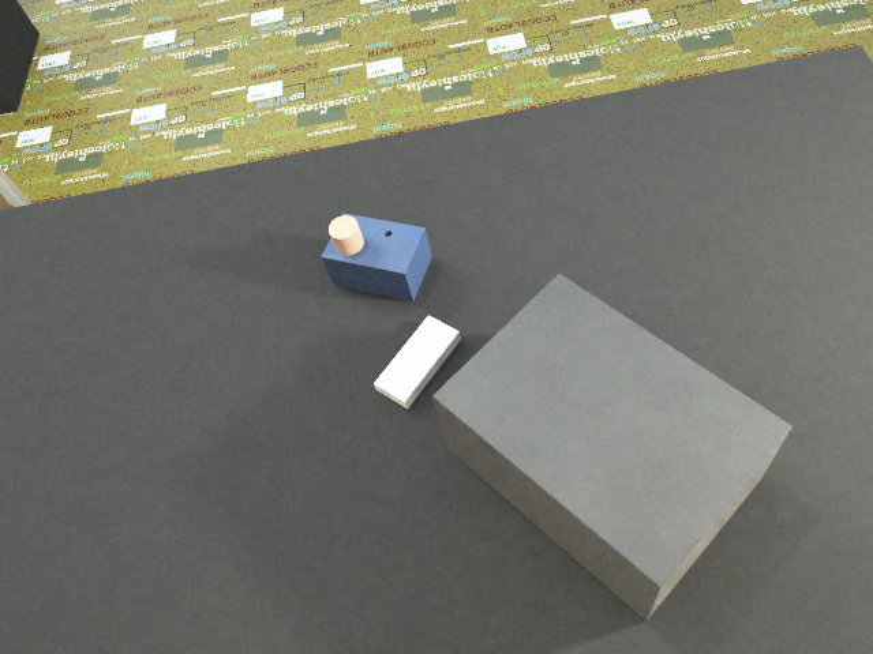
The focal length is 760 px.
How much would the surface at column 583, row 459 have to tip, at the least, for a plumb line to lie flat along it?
90°
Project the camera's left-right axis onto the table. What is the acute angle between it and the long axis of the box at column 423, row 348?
54°
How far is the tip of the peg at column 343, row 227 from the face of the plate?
21 millimeters
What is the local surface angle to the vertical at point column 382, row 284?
0°
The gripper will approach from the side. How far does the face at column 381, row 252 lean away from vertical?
90°
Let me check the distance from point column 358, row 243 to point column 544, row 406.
220 millimeters
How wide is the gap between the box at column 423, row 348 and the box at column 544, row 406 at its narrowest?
46 millimeters
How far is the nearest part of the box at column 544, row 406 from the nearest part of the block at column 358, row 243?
113 millimeters
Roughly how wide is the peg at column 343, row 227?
23 millimeters
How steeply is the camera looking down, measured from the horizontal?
57°
